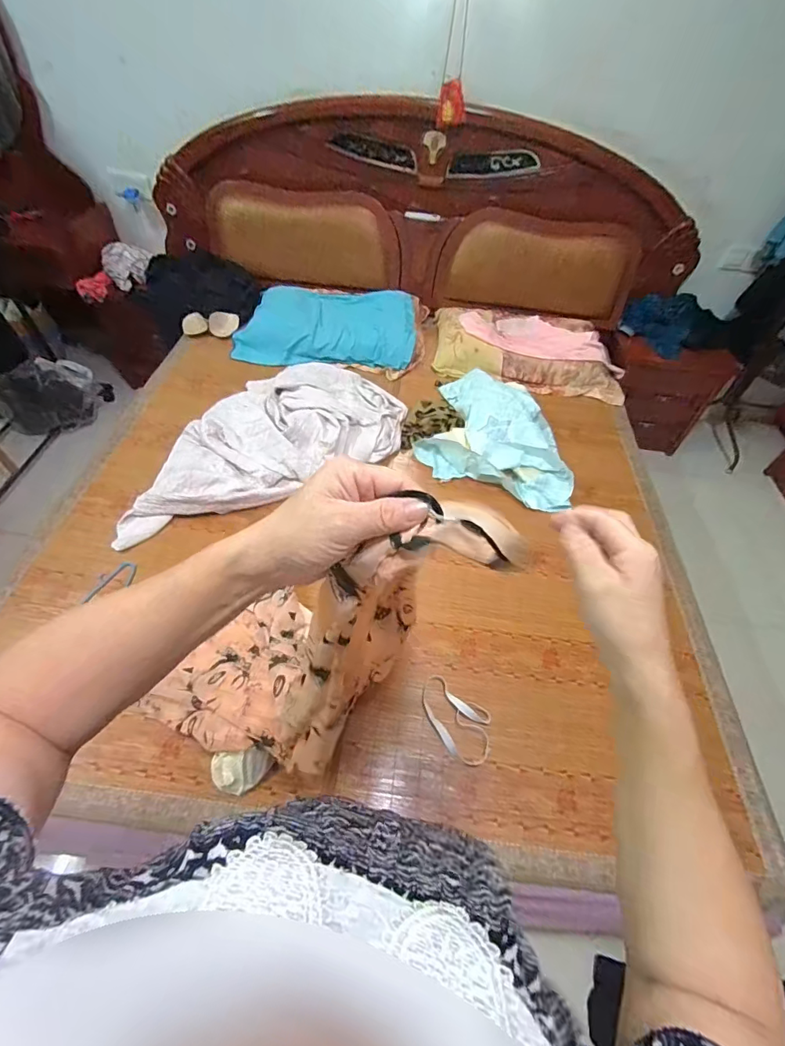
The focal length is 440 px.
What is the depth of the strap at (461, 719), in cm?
98.1
